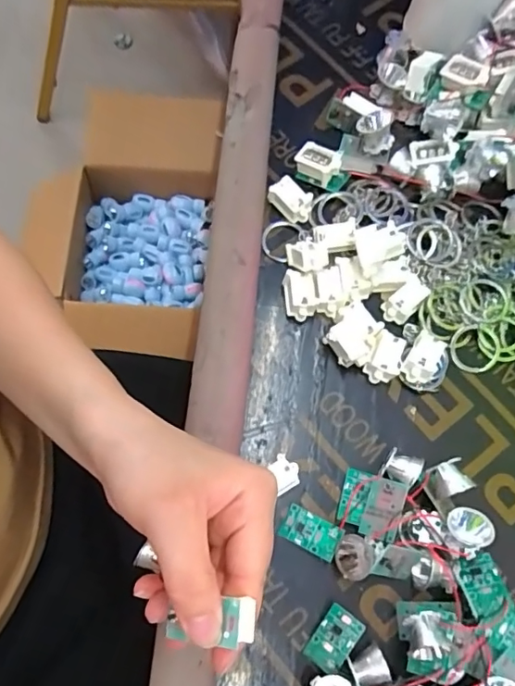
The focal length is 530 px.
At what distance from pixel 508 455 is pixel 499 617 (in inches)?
3.80

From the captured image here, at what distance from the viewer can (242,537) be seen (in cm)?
21.9

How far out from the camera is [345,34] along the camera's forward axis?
0.44 m

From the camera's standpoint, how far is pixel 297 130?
0.39 meters

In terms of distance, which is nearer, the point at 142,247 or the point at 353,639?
the point at 353,639

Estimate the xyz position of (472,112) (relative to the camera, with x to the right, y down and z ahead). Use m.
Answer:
(0.144, -0.153, 0.392)

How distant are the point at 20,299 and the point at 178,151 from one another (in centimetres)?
79.2

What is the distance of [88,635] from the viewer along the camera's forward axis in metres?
0.38

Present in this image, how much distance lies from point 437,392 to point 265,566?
164 millimetres

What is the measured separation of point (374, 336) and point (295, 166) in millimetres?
133

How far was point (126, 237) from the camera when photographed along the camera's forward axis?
41.50 inches

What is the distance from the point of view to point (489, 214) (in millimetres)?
382

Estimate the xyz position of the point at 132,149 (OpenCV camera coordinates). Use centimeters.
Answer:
(-24.4, -37.0, 106.4)

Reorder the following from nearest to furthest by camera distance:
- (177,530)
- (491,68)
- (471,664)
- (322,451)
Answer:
(177,530)
(471,664)
(322,451)
(491,68)

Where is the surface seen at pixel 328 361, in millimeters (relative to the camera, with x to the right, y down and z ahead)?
(44, 12, 333)

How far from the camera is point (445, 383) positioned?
330 millimetres

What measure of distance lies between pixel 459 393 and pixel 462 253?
9.4cm

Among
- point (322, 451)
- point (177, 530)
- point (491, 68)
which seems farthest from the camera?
point (491, 68)

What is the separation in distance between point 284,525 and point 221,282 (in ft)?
0.49

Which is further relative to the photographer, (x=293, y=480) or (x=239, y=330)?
(x=239, y=330)

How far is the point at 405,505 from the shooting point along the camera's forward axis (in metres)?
0.29

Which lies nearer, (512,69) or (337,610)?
(337,610)

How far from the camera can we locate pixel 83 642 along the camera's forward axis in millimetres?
379
